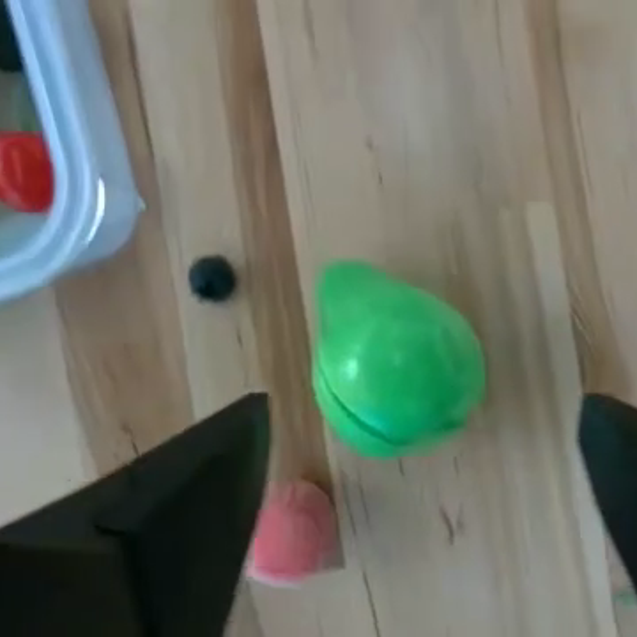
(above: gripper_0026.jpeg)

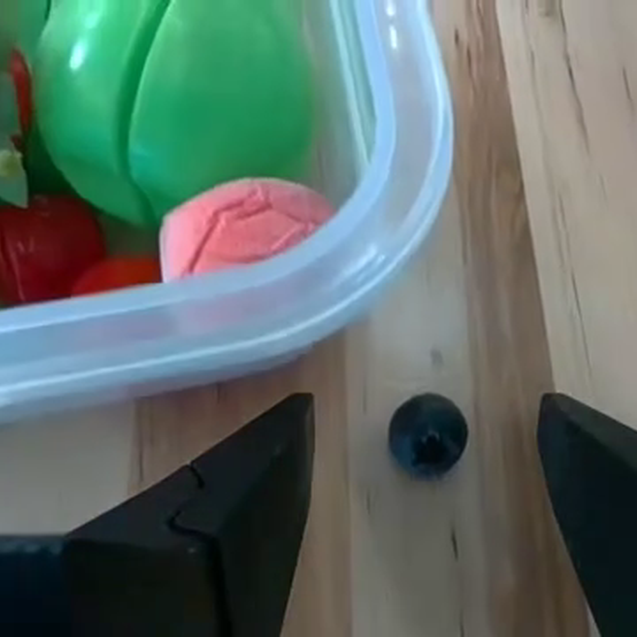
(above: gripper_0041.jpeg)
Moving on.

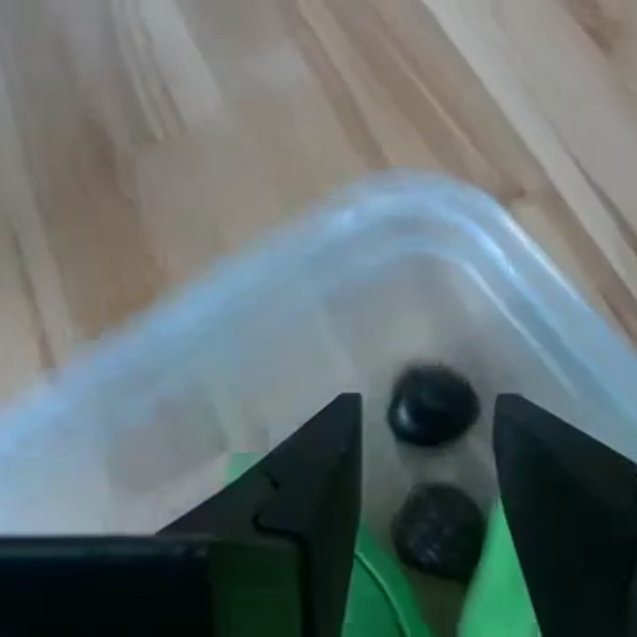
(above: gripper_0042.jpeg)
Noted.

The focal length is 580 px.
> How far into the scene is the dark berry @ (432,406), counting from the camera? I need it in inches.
6in
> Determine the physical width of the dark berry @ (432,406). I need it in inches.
1in
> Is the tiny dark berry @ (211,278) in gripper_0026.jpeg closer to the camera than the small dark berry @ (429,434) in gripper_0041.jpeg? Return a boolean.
false
